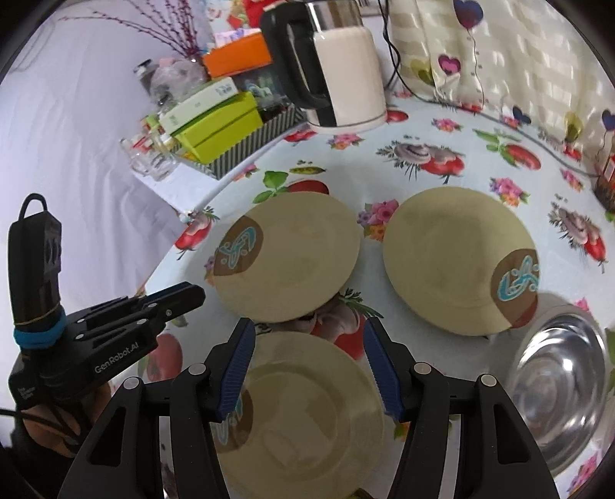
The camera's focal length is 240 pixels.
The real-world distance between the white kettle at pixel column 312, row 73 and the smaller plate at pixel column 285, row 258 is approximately 27 cm.
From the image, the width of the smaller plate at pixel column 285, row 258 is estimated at 14 cm.
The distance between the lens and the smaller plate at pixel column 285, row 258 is 23 cm.
